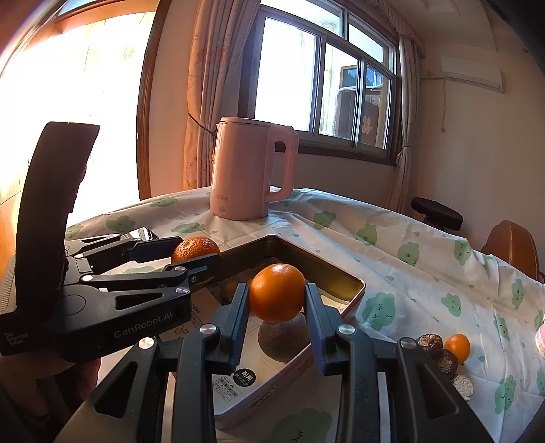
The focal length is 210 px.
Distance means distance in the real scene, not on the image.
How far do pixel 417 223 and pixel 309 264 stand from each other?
273 mm

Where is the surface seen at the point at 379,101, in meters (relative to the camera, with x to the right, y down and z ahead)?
(1.100, -1.400, 1.670)

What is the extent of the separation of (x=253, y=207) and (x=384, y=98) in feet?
7.355

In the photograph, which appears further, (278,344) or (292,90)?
(292,90)

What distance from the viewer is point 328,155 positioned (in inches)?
56.91

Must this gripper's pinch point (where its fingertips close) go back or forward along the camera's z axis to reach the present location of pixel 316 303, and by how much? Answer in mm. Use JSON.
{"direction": "back", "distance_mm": 33}

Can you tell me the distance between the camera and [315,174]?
4.776 feet

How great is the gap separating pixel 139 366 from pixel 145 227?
14.85 inches

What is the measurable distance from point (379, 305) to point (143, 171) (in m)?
1.114

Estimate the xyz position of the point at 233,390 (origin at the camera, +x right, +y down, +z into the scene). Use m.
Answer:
(-0.033, 0.126, 0.133)

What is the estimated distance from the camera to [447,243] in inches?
11.95

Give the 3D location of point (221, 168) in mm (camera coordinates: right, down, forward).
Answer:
(-109, -136, 409)

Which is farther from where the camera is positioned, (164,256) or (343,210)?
(343,210)

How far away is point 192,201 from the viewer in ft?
1.539

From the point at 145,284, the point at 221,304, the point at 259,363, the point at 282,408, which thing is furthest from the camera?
the point at 221,304

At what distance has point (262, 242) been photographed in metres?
0.283

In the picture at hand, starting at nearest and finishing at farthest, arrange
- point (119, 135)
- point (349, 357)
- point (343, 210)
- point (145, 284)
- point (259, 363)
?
point (349, 357) < point (145, 284) < point (259, 363) < point (343, 210) < point (119, 135)

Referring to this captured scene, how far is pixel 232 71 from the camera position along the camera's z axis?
2.572 ft

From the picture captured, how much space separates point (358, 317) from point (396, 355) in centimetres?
17.4

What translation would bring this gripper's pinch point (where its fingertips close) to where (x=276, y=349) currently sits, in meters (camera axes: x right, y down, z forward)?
(0.000, 0.053, 0.017)

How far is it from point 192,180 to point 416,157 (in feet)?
7.754

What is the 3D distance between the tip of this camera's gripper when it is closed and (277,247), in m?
0.167

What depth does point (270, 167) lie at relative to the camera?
1.401ft

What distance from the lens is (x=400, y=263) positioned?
319 mm

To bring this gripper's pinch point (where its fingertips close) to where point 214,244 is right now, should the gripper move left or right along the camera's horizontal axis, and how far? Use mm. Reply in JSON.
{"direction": "left", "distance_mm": 54}

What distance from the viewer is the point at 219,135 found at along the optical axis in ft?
1.292

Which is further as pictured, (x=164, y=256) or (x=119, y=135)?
(x=119, y=135)
